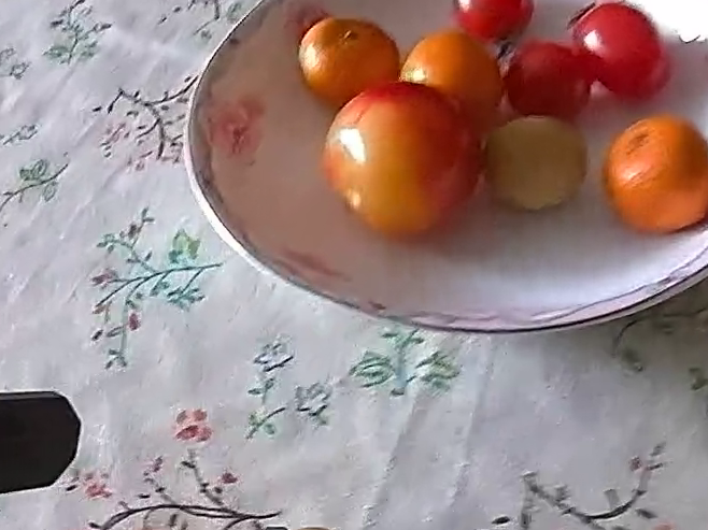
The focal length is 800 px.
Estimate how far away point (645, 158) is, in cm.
20.0
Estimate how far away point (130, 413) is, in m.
0.23
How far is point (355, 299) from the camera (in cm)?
19.7
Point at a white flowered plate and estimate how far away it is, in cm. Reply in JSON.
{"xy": [497, 270], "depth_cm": 22.0}
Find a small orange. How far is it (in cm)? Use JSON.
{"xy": [659, 168], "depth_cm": 19.7}
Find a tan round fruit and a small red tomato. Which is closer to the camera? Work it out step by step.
Tan round fruit: at (533, 158), depth ≈ 21.6 cm
Small red tomato: at (491, 2), depth ≈ 25.7 cm
Depths: 21.6 < 25.7
Closer to the camera: tan round fruit
